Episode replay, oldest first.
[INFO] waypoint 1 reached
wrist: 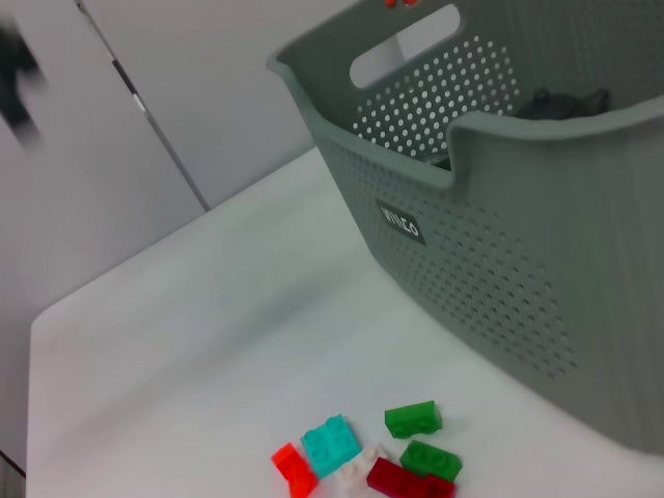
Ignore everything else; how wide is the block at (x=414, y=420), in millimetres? 18 mm
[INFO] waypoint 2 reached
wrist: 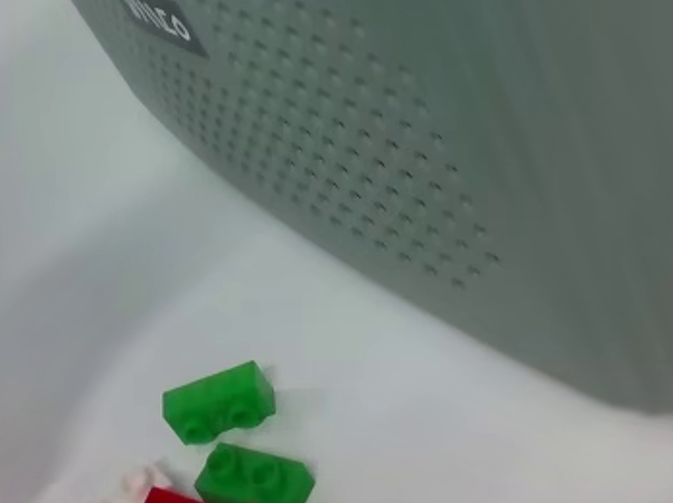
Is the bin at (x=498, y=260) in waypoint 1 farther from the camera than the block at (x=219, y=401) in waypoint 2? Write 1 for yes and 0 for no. 0
